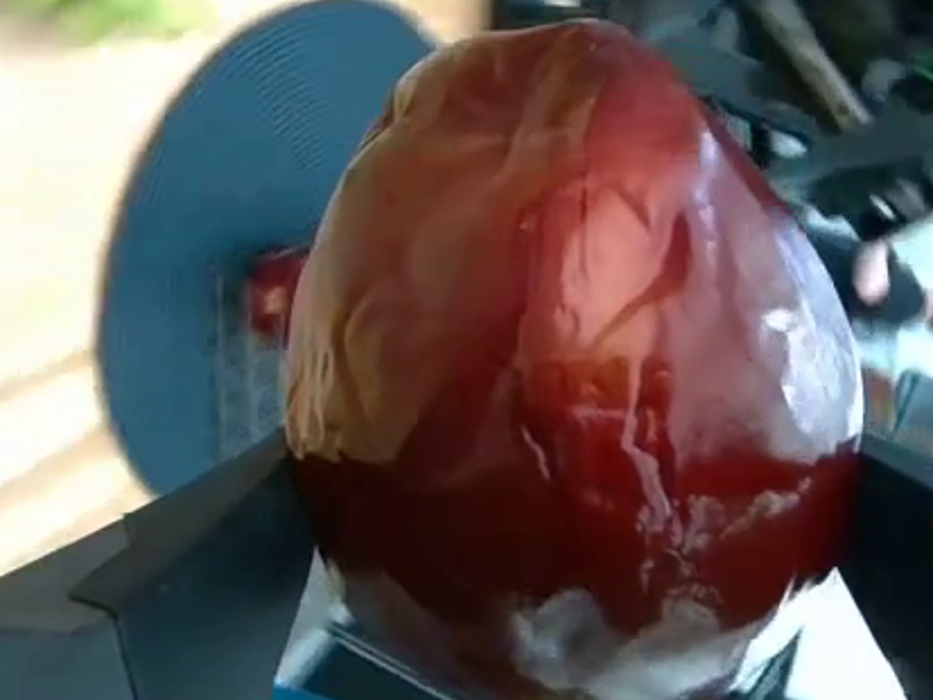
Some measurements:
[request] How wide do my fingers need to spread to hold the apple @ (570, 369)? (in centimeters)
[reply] 7.2cm
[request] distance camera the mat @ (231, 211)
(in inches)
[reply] 16.5in
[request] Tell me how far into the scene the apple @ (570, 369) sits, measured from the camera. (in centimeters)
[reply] 7.2cm
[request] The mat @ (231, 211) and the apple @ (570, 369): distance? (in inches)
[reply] 15.3in
